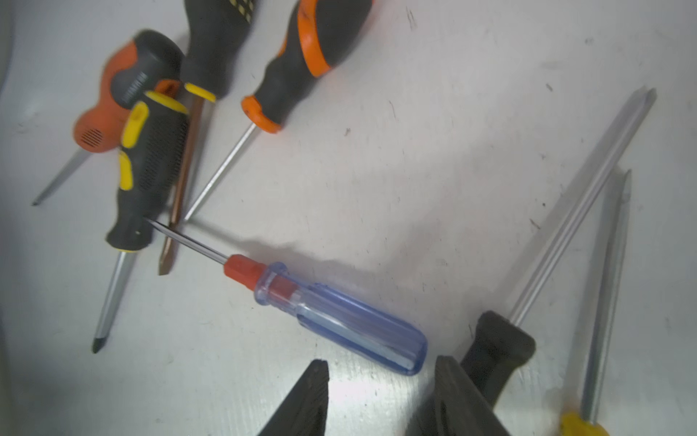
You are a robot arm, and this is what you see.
Operator: Which way must you shift to be aligned with the black-handled screwdriver at (325, 24): left or right?
Robot: left
Operator: How far are the gripper fingertips from the orange-handled screwdriver at (141, 68)? [cm] Just the number.
Robot: 16.9
Operator: How far do you have to raise or lower the gripper, in its own frame, to point straight at the black-handled screwdriver at (325, 24)? [cm] Just the number. Count up as positive.
Robot: 11.2
